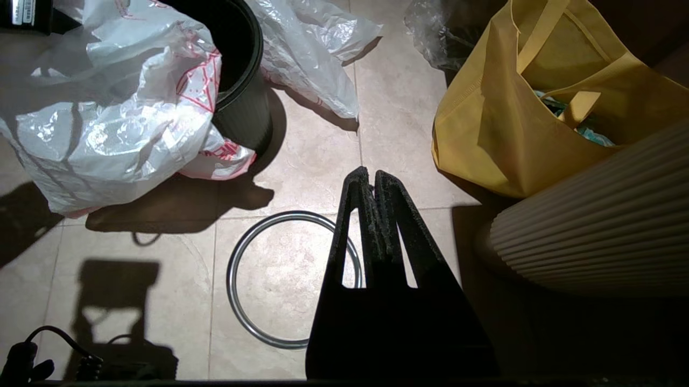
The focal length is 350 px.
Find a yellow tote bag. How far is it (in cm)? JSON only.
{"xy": [551, 50], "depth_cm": 49.8}
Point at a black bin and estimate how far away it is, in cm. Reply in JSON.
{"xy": [243, 122], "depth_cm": 55.3}
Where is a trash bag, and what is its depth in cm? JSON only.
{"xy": [316, 36], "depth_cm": 74.1}
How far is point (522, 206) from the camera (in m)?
0.561
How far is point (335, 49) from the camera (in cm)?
76.2
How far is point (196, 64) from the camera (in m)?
0.427
